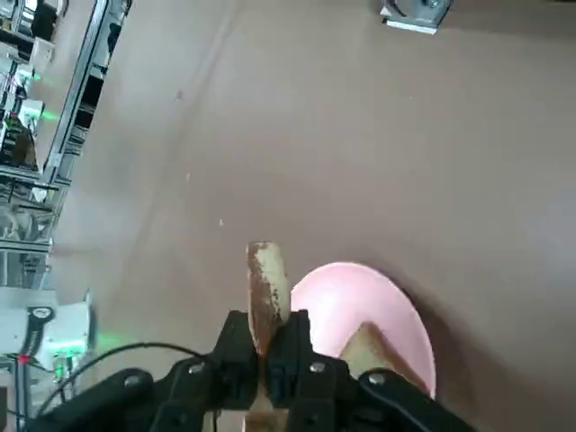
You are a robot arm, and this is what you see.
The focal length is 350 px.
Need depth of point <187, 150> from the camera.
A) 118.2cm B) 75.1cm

B) 75.1cm

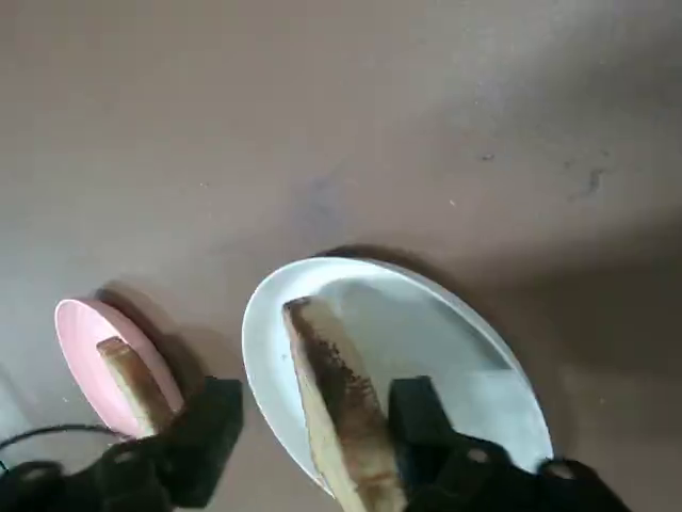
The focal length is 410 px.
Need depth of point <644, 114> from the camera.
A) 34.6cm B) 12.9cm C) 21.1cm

B) 12.9cm

